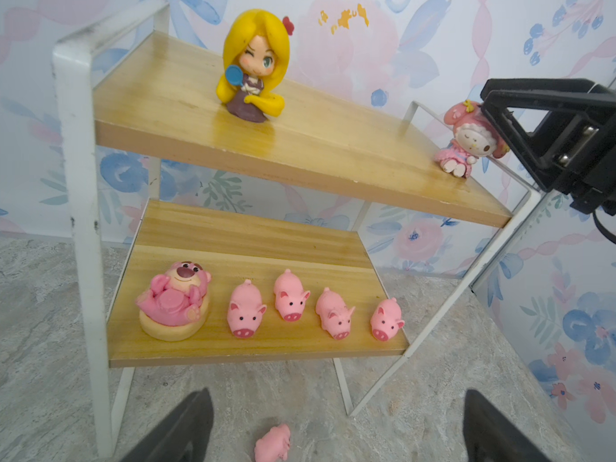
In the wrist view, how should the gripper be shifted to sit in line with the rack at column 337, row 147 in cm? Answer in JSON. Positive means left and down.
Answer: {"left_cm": -0.1, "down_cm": -4.3}
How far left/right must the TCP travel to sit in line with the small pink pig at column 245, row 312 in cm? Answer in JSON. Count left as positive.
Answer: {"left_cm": 7.9}
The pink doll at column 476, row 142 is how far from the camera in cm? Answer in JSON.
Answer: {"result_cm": 24.9}
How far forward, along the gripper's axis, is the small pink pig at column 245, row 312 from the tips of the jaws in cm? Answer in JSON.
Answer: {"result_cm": 14.3}
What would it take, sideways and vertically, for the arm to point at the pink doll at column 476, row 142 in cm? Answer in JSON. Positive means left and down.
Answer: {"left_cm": -11.8, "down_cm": -3.9}
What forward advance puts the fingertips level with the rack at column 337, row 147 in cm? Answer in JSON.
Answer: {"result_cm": 15.4}
